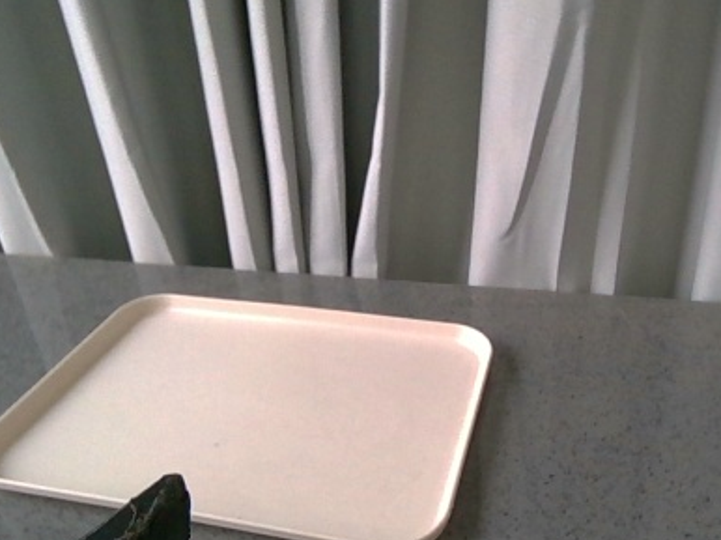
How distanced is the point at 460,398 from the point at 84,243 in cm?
44.1

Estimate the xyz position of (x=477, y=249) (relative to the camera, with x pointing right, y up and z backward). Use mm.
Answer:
(99, 17, -625)

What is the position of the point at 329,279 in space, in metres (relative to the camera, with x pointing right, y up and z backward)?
(-0.026, -0.009, -0.680)

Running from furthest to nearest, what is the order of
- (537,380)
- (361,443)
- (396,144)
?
(396,144) > (537,380) > (361,443)

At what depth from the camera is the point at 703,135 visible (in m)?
0.550

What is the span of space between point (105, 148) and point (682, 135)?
477mm

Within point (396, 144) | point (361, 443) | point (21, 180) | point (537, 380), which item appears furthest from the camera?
point (21, 180)

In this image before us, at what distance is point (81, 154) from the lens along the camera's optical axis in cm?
71.8

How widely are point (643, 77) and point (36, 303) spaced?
0.531 metres

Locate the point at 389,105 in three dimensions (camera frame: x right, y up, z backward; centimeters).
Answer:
(2.3, 12.2, -56.9)

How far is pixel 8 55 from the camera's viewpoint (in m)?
0.674

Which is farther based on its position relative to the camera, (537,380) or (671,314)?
(671,314)

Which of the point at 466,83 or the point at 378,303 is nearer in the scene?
the point at 466,83

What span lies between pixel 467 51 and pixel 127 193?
1.064ft

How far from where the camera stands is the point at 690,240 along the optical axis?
59.2 centimetres

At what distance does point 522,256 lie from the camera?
2.003ft

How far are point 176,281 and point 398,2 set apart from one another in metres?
0.322

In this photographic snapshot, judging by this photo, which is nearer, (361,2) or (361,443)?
(361,443)

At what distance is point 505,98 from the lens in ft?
1.766

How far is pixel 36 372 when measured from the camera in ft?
1.882

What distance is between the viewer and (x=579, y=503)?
1.338 feet

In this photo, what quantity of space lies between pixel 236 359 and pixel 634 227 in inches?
12.97

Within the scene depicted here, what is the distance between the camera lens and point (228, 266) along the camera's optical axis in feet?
2.393
